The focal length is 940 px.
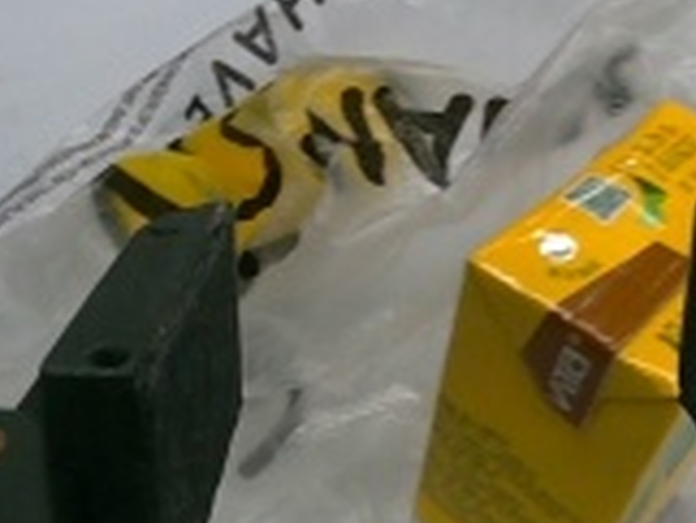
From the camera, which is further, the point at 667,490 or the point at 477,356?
the point at 667,490

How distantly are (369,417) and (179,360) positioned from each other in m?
0.170

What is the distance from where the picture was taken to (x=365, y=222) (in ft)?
0.662

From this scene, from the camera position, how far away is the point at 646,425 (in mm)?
142

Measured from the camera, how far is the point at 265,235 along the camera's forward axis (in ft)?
0.671

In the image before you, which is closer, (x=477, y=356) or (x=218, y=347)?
(x=218, y=347)

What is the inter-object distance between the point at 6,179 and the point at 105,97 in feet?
0.170

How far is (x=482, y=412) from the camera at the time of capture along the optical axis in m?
0.168

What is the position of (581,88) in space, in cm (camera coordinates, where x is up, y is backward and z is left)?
(3.6, -19.4, -4.9)

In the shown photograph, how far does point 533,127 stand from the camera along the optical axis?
19.7 centimetres

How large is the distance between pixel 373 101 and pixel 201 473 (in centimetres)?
13.3

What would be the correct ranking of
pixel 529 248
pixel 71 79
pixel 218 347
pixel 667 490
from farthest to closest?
pixel 71 79, pixel 667 490, pixel 529 248, pixel 218 347

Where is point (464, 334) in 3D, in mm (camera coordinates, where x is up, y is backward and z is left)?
(-12, -159, -20)

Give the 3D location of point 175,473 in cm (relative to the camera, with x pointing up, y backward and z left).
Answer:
(-1.7, -7.8, 1.4)

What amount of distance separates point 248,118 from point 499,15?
8.0cm

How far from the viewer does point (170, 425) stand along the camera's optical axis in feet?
0.249

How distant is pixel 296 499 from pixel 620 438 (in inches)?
4.15

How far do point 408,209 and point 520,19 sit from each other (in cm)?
7.7

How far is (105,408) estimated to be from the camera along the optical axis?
0.233 ft

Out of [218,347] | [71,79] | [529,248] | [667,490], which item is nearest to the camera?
[218,347]

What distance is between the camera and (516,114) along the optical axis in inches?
7.73

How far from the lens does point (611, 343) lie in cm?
13.9
